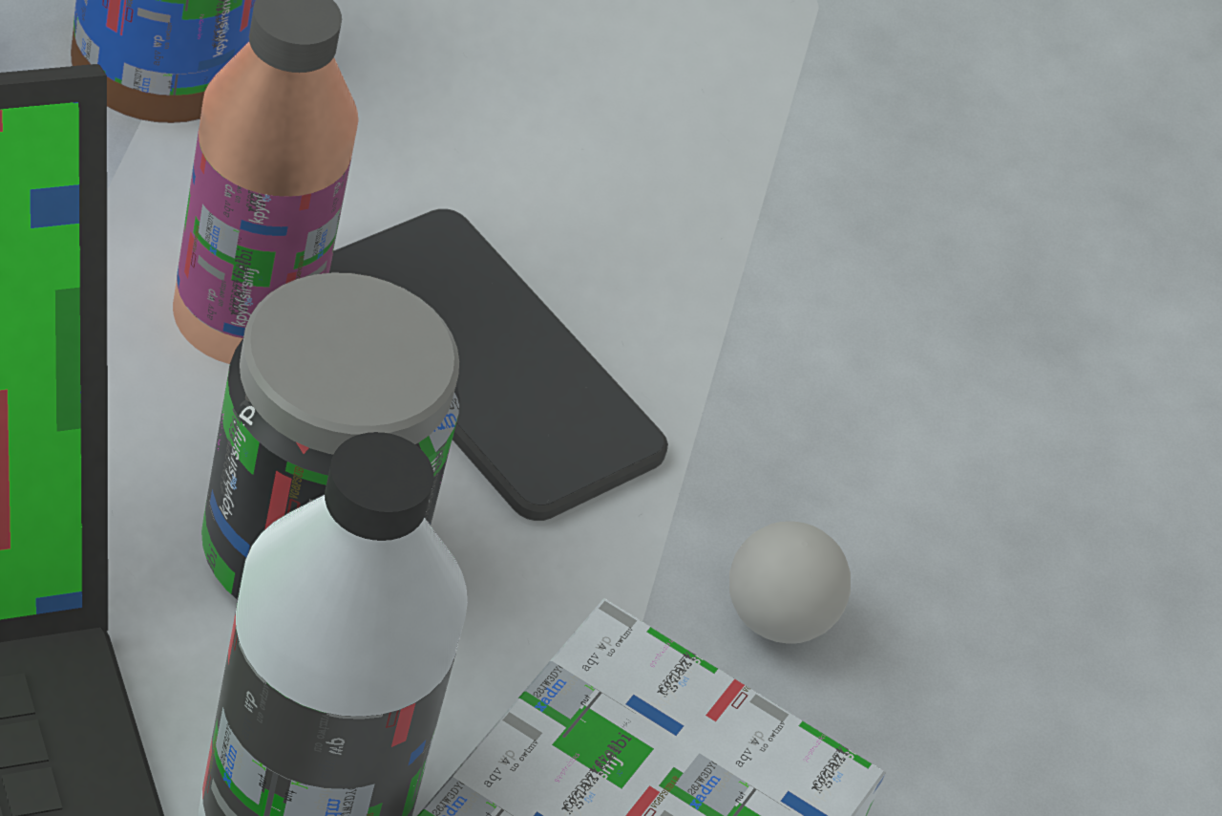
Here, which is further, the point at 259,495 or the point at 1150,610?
the point at 1150,610

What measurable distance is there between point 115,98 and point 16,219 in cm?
26.5

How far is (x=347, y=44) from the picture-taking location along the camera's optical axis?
53.15 inches

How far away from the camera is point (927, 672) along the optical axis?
1194mm

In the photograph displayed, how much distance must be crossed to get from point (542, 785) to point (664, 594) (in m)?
0.140

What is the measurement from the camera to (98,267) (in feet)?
3.463

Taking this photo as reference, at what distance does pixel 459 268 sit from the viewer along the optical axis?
126.8 centimetres

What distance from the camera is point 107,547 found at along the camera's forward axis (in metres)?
1.106

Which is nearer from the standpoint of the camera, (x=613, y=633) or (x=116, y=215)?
(x=613, y=633)

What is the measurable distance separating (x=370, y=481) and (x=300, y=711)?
0.081 metres

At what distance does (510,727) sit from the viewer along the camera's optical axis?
1084mm

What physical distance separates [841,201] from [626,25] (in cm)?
12.2

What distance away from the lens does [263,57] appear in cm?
113.4

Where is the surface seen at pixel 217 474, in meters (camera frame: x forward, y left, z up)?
(1.127, 0.132, -0.022)

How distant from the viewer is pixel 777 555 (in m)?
1.162

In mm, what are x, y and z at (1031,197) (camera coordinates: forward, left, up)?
(1371, -171, 86)
